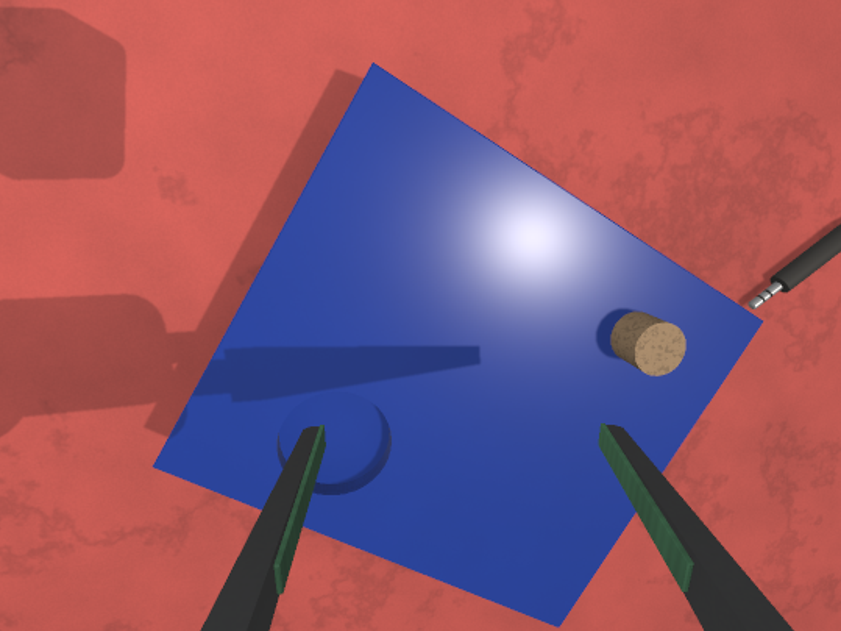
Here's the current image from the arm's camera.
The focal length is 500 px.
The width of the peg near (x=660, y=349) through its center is 0.017 m.
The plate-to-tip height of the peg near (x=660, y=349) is 0.014 m.
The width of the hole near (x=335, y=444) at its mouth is 0.036 m.
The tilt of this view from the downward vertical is 17°.
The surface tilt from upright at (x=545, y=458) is 90°.
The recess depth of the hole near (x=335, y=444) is 0.006 m.
